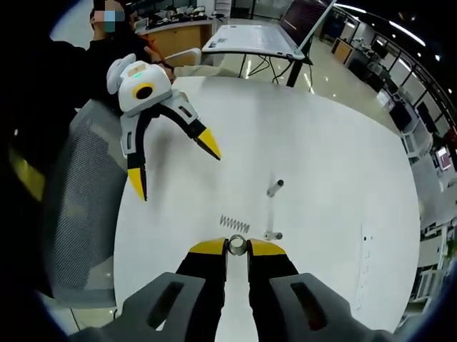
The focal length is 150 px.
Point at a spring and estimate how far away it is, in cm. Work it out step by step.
Location: (229, 222)
Opposite edges: (220, 219), (249, 229)
Span in the image = √((249 − 220)² + (229 − 219)²) = 31 px
True span ≈ 5.4 cm
Distance from the camera = focal length × true span ÷ span in the image = 150 × 5.4 ÷ 31 = 26.1 cm
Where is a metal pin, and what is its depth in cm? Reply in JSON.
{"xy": [273, 189], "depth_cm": 25.1}
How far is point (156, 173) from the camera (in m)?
0.28
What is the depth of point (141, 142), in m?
0.19
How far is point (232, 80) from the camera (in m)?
0.42
